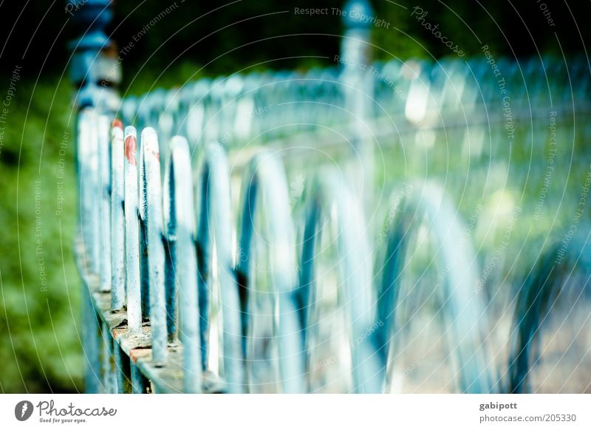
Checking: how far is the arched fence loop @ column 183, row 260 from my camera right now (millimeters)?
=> About 759 mm
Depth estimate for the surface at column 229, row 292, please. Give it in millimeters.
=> About 733 mm
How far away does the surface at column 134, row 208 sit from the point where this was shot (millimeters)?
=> About 844 mm
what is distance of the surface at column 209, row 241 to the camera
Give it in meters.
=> About 0.760 m
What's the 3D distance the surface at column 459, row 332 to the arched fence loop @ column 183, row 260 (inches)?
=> About 8.7 in
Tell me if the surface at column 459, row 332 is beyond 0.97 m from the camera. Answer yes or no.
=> No
